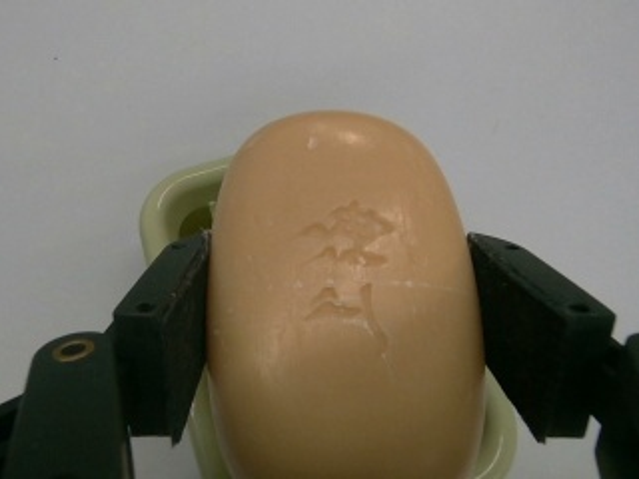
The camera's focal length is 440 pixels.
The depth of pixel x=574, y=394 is three inches.
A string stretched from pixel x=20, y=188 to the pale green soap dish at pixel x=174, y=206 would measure three inches.
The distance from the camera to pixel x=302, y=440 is three inches.
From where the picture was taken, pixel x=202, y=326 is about three inches away.
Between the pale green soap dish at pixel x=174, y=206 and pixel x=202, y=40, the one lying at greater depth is pixel x=202, y=40.
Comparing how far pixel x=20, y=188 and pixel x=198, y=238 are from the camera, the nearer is pixel x=198, y=238.
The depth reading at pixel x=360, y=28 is nine inches.
